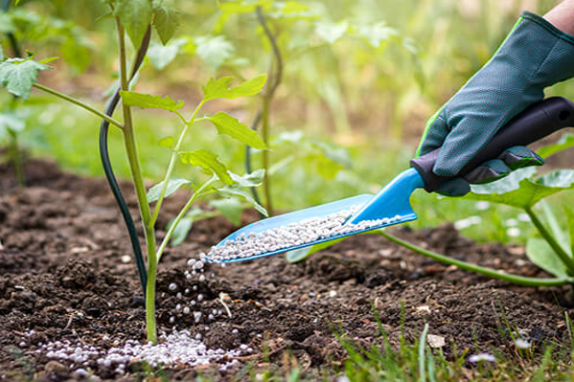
[INFO] the glove cuff at <563, 36> camera depth: 72.2 cm
[INFO] the plant stem at <139, 190> camera distance: 67.4 cm
[INFO] camera depth of the pile of fertilizer pellet at <142, 353>: 67.0 cm
[INFO] measured depth of the blue garden trowel at <407, 183>: 73.4 cm
[INFO] camera-to-gardening glove at <501, 100> distance: 73.3 cm
[INFO] est. distance the plant stem at <139, 190> to the spot at pixel <457, 168>: 26.8 cm
[INFO] depth reading for the spot at pixel <223, 180>: 68.2 cm
[INFO] the spot at pixel <457, 168> distance to camera: 72.5 cm
